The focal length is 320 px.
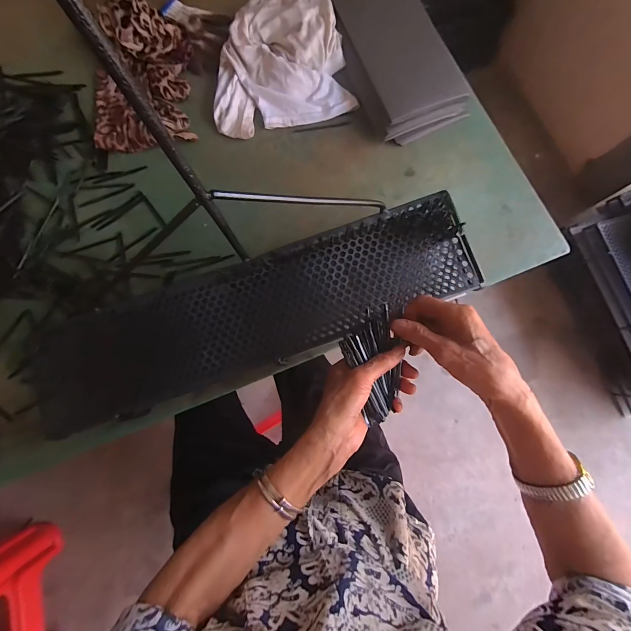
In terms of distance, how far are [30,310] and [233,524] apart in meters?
0.483

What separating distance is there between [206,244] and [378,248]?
0.956 ft

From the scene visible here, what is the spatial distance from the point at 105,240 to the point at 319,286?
387 millimetres

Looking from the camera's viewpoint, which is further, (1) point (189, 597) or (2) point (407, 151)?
(2) point (407, 151)

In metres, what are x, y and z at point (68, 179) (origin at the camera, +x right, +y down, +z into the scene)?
(-0.429, -0.237, 0.534)

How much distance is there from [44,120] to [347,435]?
0.734m

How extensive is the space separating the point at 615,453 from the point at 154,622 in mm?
1411

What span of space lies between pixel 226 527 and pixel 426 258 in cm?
39.9

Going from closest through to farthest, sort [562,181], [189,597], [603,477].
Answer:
1. [189,597]
2. [603,477]
3. [562,181]

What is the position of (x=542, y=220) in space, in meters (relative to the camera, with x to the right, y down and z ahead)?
(0.385, -0.162, 0.540)

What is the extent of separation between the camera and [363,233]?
1.458 ft

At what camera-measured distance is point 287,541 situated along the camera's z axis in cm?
38.7

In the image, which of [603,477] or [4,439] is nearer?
[4,439]

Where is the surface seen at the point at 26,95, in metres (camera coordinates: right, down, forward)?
(-0.528, -0.402, 0.554)

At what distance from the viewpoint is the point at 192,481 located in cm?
53.8

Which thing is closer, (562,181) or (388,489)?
(388,489)

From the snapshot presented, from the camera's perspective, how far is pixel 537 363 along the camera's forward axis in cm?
114.8

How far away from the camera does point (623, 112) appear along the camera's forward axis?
1047 mm

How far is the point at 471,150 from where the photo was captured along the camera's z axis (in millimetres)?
564

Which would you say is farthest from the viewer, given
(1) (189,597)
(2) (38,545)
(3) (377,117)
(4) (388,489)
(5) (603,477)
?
(5) (603,477)

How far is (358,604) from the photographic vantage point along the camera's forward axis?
11.31 inches

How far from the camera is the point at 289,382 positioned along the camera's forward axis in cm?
58.0

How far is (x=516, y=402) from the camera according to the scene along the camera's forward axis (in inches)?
11.85
